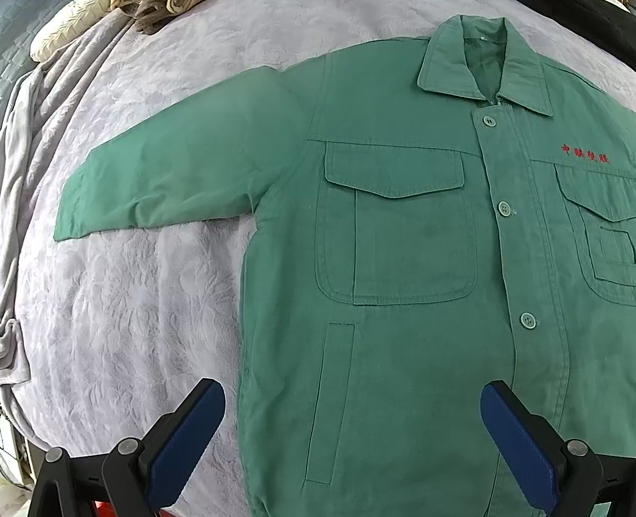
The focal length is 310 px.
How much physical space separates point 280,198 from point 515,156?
22.0 cm

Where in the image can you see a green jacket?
[437, 301]

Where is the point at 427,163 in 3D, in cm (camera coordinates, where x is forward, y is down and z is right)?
(24.9, -8.6, 9.4)

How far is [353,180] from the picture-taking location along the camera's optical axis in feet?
0.845

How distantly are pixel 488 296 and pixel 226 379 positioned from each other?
0.230 meters

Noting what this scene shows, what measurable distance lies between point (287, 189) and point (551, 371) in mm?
267

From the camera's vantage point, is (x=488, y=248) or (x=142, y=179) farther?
(x=142, y=179)

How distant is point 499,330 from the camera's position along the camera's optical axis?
0.189 m

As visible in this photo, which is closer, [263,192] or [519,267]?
[519,267]

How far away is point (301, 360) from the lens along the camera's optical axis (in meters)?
0.218

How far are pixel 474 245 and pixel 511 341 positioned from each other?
3.13 inches

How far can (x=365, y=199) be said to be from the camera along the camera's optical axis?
0.250 metres

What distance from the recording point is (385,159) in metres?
0.259

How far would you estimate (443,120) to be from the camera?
26.2cm

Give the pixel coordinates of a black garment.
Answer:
[605,22]

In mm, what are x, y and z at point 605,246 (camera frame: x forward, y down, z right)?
(184, -19, 256)

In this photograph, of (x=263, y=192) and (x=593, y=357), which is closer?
(x=593, y=357)

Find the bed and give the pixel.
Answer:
(124, 311)

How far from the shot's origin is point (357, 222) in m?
0.245

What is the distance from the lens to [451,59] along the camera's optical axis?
0.933ft
